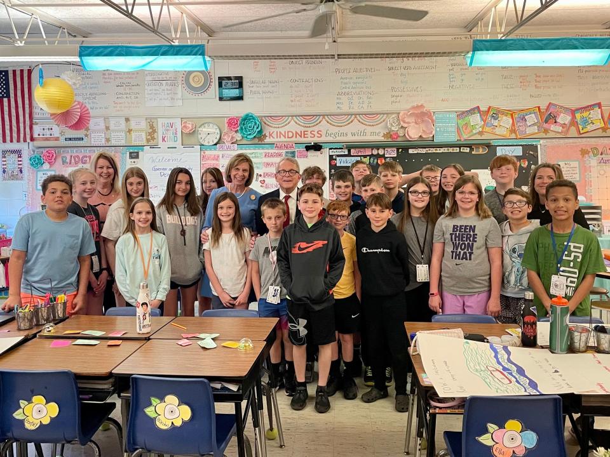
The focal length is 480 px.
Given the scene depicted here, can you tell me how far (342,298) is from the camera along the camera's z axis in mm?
3393

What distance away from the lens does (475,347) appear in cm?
217

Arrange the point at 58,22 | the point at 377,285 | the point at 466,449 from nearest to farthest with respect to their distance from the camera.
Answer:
the point at 466,449, the point at 377,285, the point at 58,22

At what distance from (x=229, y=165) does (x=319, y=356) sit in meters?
1.71

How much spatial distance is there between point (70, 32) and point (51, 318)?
16.4 feet

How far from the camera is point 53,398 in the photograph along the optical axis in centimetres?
202

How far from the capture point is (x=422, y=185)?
134 inches

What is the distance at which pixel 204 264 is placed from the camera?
3.78m

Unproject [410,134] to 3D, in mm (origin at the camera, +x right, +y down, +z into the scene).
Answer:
(1402, -1250, 6316)

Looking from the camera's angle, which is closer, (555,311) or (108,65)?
(555,311)

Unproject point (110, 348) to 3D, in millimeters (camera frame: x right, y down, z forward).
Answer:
(-966, 597, 2365)

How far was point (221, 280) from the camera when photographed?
3543 millimetres

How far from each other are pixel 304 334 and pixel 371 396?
0.75m

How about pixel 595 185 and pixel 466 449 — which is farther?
pixel 595 185

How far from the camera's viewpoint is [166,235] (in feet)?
12.3

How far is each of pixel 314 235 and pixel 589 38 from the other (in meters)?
3.01

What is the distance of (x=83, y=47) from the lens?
437 cm

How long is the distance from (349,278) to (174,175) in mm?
1601

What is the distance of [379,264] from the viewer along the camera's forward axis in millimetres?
3242

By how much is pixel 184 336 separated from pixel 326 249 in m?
1.06

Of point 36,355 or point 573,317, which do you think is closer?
point 36,355

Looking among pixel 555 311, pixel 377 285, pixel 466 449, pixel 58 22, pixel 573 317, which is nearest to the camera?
pixel 466 449

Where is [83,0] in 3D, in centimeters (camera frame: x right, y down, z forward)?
(-238, -245, 512)
